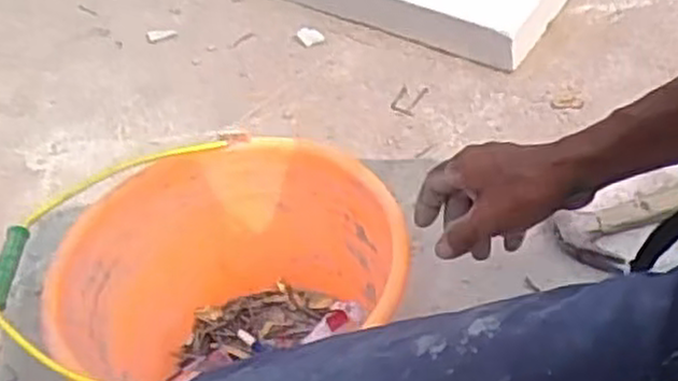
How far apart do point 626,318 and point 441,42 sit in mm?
732

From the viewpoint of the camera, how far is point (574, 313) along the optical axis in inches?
18.09

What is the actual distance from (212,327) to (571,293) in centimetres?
48.4

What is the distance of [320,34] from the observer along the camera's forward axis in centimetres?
122.5

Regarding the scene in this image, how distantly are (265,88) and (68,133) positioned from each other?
0.883 ft

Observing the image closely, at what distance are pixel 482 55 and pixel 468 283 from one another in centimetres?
36.7

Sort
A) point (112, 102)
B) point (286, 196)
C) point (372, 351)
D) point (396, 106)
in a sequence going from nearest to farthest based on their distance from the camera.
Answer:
point (372, 351) < point (286, 196) < point (396, 106) < point (112, 102)

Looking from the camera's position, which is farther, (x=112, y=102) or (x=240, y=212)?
(x=112, y=102)

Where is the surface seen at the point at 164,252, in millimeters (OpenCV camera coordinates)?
(-170, 61, 840)

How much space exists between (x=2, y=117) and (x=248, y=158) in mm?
565

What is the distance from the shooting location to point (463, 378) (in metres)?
0.438

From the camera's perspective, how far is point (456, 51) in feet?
3.669

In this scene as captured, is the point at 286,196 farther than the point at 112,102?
No

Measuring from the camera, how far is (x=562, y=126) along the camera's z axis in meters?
1.015

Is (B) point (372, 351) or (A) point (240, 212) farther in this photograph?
(A) point (240, 212)

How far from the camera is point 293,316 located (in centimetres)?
89.1

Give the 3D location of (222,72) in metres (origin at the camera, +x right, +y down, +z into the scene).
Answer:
(-0.164, -0.171, 1.211)

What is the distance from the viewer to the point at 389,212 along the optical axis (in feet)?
2.401

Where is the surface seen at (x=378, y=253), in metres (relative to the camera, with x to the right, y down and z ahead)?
(0.038, 0.059, 0.763)

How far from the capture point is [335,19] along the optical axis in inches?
49.16

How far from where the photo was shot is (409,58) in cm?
114.6

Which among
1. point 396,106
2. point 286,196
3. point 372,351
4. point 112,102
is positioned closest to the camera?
point 372,351

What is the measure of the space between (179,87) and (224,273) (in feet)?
1.385
